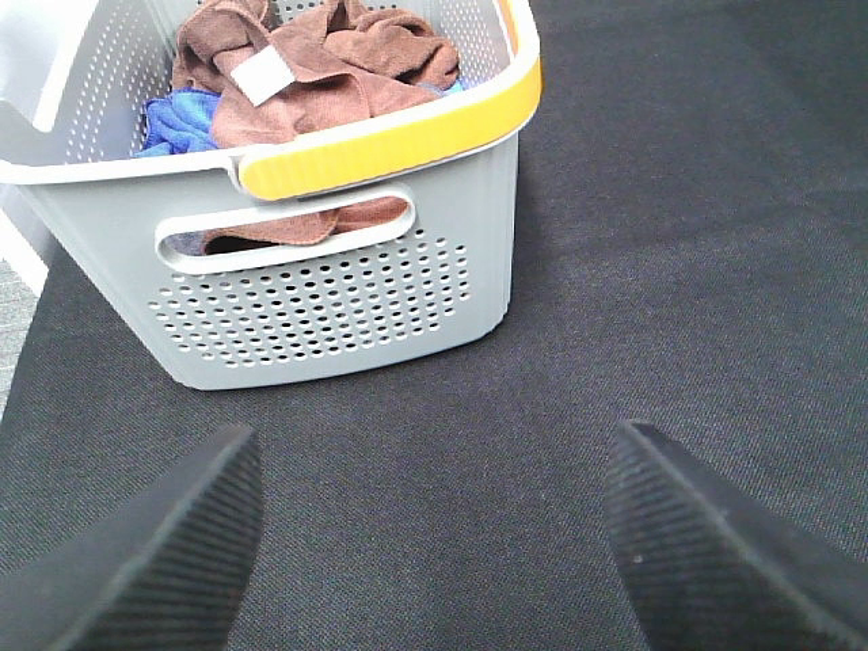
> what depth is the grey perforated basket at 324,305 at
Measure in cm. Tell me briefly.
Looks like 37.1cm.
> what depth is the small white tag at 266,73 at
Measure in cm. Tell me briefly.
Looks like 44.7cm.
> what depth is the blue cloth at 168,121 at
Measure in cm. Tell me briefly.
Looks like 48.8cm.
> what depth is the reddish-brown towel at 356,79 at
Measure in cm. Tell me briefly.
Looks like 45.1cm.
